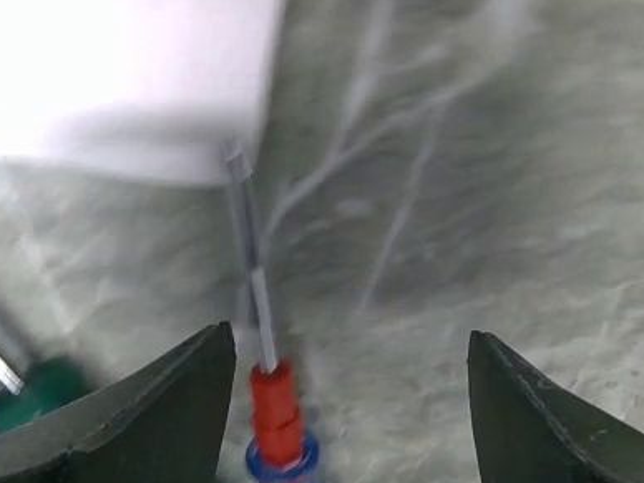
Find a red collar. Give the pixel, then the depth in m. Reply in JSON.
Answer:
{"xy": [278, 417], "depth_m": 0.170}

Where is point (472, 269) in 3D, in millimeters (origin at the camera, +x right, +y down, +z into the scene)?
(40, 7, 169)

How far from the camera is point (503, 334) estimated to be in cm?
18.2

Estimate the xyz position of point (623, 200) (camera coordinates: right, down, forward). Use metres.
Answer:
(0.079, -0.011, 0.165)

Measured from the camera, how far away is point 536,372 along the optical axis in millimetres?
110

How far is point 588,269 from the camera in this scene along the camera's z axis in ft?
0.572

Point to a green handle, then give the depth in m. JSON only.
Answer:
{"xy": [43, 387], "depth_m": 0.159}

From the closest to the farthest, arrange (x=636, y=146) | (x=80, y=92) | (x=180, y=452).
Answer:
(x=180, y=452), (x=80, y=92), (x=636, y=146)

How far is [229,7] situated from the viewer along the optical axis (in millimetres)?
131

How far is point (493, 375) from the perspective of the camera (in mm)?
117

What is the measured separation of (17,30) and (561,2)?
11.0cm

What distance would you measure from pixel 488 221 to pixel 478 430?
0.178ft

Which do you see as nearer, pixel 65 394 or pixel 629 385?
pixel 65 394

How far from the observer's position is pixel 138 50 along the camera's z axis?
0.133 m

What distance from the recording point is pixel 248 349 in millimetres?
173

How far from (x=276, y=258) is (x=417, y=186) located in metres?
0.038

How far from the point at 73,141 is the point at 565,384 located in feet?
0.502

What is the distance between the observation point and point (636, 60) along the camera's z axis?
0.147 metres

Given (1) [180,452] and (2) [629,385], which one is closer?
(1) [180,452]
